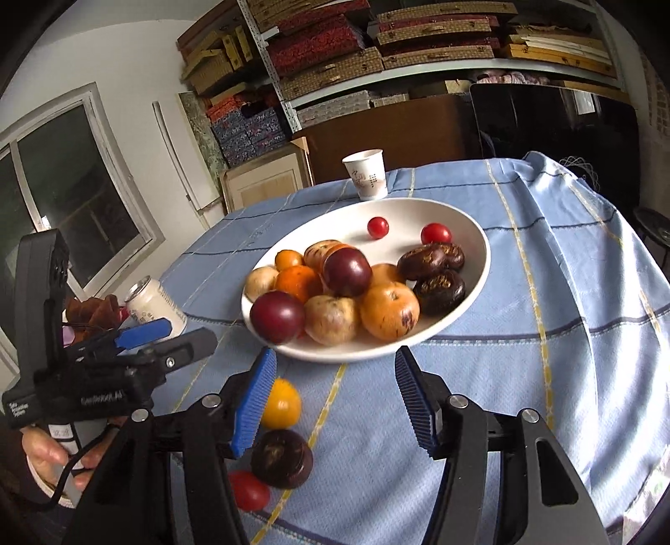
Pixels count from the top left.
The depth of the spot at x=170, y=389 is 23.2 cm.
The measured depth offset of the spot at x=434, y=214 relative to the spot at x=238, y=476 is 16.7 cm.
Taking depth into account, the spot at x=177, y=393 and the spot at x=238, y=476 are 15.2 cm apart.
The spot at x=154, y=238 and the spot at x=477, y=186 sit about 155.7 cm from each other.
